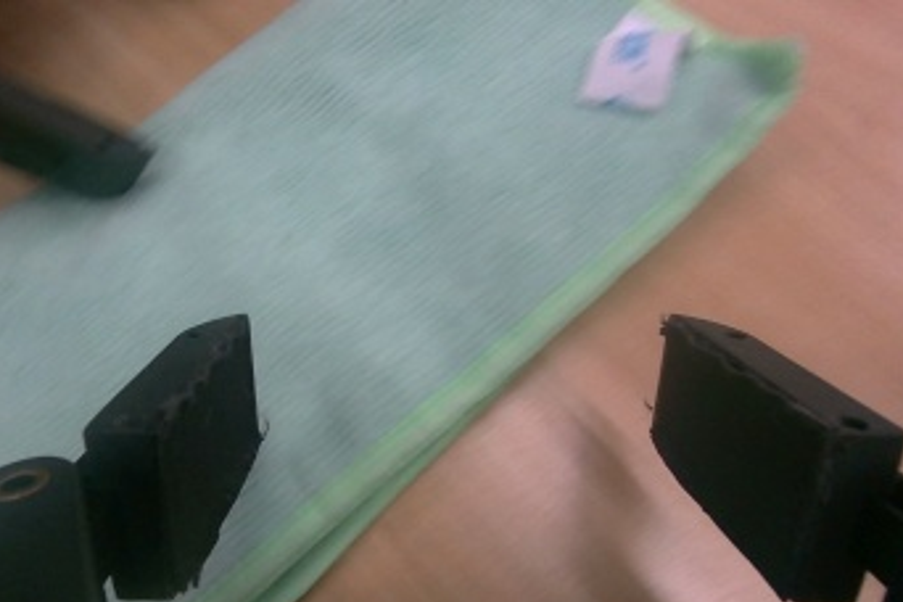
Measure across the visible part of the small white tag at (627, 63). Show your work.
Real size ≈ 2.3 cm
Opposite edges: (595, 51), (671, 80)
Size in the image = √((671 - 595)² + (80 - 51)²) = 81 px
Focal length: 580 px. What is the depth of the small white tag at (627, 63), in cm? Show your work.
Distance = focal length · real size / size in the image = 580 · 2.3 / 81 = 16.5 cm
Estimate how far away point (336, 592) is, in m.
0.113
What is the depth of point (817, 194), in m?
0.145
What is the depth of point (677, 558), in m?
0.111
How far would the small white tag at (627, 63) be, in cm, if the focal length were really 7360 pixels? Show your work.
Distance = focal length · real size / size in the image = 7360 · 2.3 / 81 = 209.0 cm
